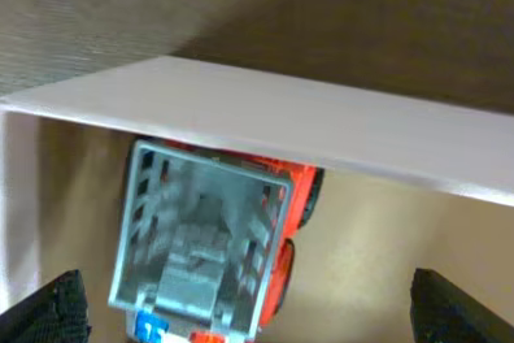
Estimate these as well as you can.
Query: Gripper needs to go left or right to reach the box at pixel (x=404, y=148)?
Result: Right.
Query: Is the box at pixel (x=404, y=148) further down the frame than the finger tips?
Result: No.
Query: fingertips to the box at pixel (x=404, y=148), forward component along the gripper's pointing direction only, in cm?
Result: Approx. 0.8 centimetres.
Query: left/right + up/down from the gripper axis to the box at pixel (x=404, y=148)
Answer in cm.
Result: Right: 3.5 centimetres, up: 3.3 centimetres.
